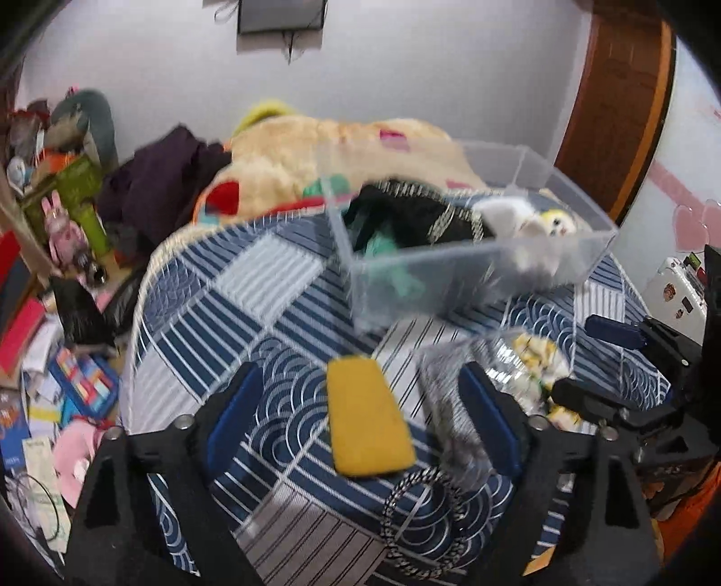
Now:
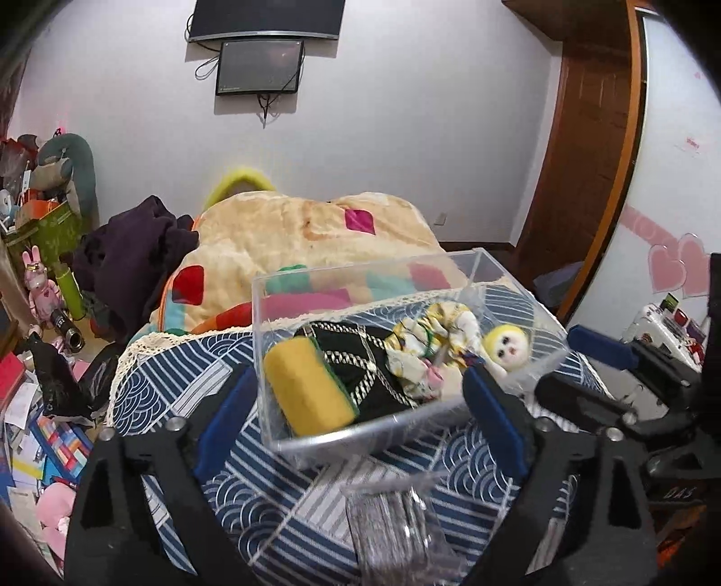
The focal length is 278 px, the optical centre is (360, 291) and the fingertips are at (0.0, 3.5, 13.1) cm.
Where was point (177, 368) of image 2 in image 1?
[219, 249]
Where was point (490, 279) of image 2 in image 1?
[533, 185]
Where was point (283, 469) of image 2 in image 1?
[343, 333]
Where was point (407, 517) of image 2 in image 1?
[495, 367]
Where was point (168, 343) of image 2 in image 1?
[208, 232]
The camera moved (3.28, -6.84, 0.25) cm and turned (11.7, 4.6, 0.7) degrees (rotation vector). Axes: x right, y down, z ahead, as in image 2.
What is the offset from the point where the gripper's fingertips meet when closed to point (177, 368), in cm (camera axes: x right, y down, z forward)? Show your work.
Match in image 1: (219, 249)
Lens distortion: too large to triangulate
Estimated depth ≈ 22.7 cm
Right of the camera ≈ -18.4 cm
Down from the camera ≈ 7.7 cm
Offset = (right, down, depth) − fingertips = (-18.4, 7.7, 22.7) − (0.0, 3.5, 13.1) = (-18.4, 4.2, 9.6) cm
Between the fingers? no
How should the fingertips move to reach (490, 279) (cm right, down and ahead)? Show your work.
Match in image 1: (533, 185)
Lens distortion: too large to triangulate
Estimated depth ≈ 28.6 cm
Right of the camera ≈ 14.6 cm
Down from the camera ≈ -1.3 cm
Offset = (right, down, depth) − fingertips = (14.6, -1.3, 28.6) − (0.0, 3.5, 13.1) = (14.6, -4.8, 15.5) cm
Between the fingers? no
